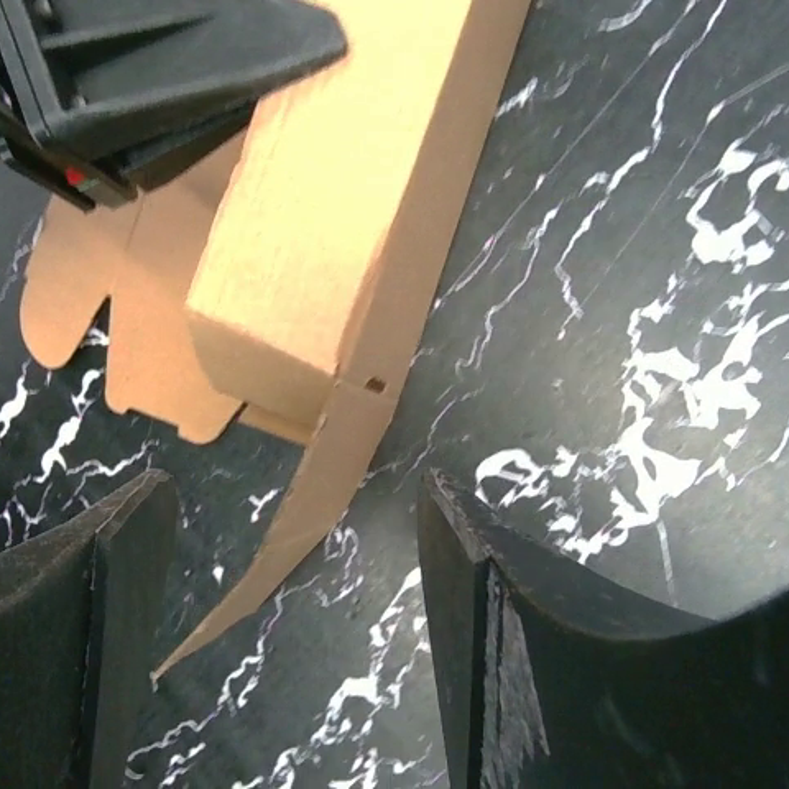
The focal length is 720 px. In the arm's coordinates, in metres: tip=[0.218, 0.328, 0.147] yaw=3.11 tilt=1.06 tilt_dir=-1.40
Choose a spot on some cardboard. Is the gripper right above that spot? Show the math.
Cardboard: at (267, 270)
Going straight down, the gripper lands at: (423, 496)
Gap right in the image: about -0.020 m
Gap up in the image: about 0.060 m
Image right, in the arm's axes = (cos(yaw), sin(yaw)) = (cos(3.11), sin(3.11)) = (-1.000, 0.032)
Image up, in the arm's axes = (-sin(yaw), cos(yaw)) = (-0.032, -1.000)
Move = gap right * image right + gap up * image up = -0.020 * (-1.000, 0.032) + 0.060 * (-0.032, -1.000) = (0.018, -0.061) m
Goal = tip + move = (0.218, 0.328) + (0.018, -0.061) = (0.236, 0.267) m
Distance to move = sqrt(0.018^2 + (-0.061)^2) = 0.064 m
Lined up (within 0.02 m)? 0.064 >= 0.02, so no
